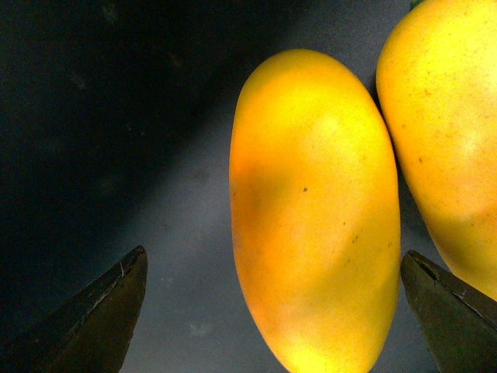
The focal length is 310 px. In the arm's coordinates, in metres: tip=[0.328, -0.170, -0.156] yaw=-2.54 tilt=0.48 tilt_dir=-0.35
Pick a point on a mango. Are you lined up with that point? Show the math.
Mango: pixel (315, 210)
Going straight down, the gripper lands at: (273, 259)
Error right in the image ≈ 0.013 m
Error up in the image ≈ 0.019 m
Image right, in the arm's axes = (cos(yaw), sin(yaw)) = (cos(-2.54), sin(-2.54)) = (-0.824, -0.566)
Image up, in the arm's axes = (-sin(yaw), cos(yaw)) = (0.566, -0.824)
Move = error right × image right + error up × image up = 0.013 × (-0.824, -0.566) + 0.019 × (0.566, -0.824) = (0.000, -0.023) m
Target = tip + move = (0.328, -0.170) + (0.000, -0.023) = (0.328, -0.193) m
Distance to move = √(0.000² + (-0.023)²) = 0.023 m
Lined up (within 0.02 m)? 0.023 ≥ 0.02, so no
